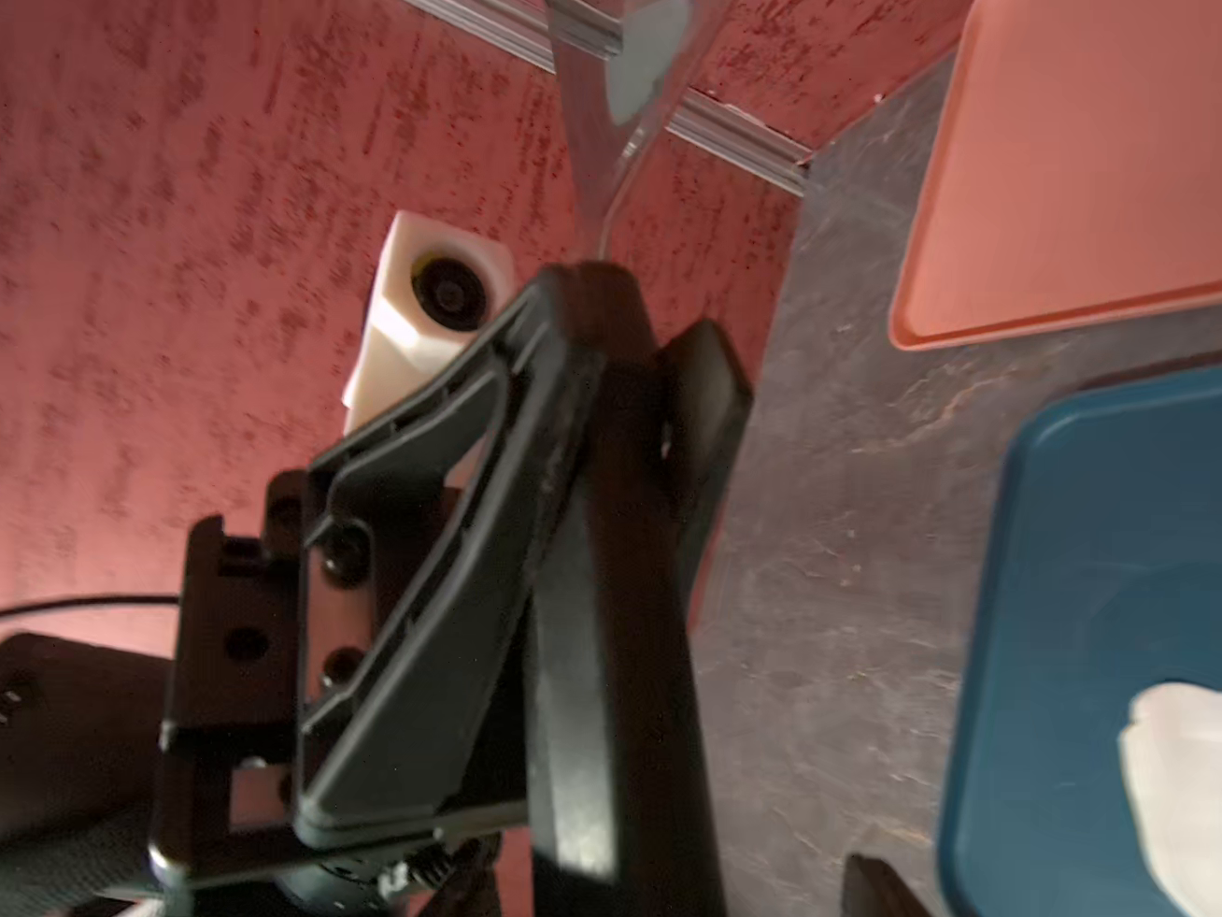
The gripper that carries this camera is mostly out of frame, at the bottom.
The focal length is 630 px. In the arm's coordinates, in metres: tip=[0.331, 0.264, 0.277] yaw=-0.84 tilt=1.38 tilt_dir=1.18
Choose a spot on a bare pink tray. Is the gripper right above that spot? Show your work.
Bare pink tray: pixel (1186, 150)
Going straight down, the gripper lands at: (664, 900)
Error right in the picture ≈ 0.068 m
Error up in the picture ≈ 0.314 m
Picture right, in the arm's axes = (cos(yaw), sin(yaw)) = (cos(-0.84), sin(-0.84)) = (0.667, -0.745)
Picture up, in the arm's axes = (-sin(yaw), cos(yaw)) = (0.745, 0.667)
Move = error right × picture right + error up × picture up = 0.068 × (0.667, -0.745) + 0.314 × (0.745, 0.667) = (0.279, 0.159) m
New position = tip + move = (0.331, 0.264) + (0.279, 0.159) = (0.610, 0.423) m
Distance to move = √(0.279² + 0.159²) = 0.321 m
Lined up (within 0.02 m)? 0.321 ≥ 0.02, so no
